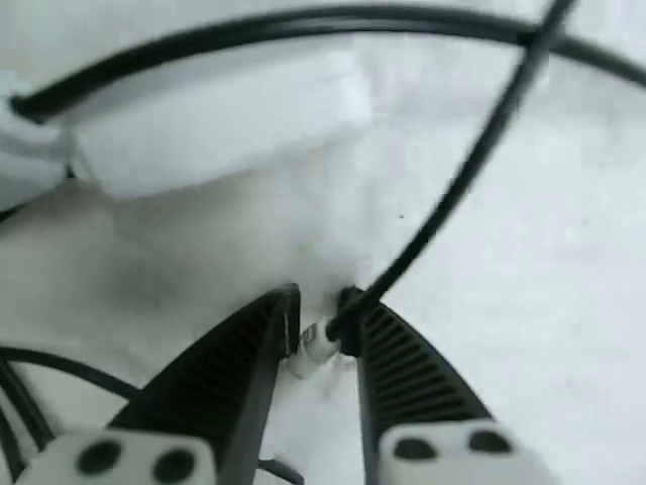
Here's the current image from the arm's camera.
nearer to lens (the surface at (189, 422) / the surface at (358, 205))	the surface at (189, 422)
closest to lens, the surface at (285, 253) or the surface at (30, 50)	the surface at (30, 50)
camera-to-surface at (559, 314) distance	119 mm
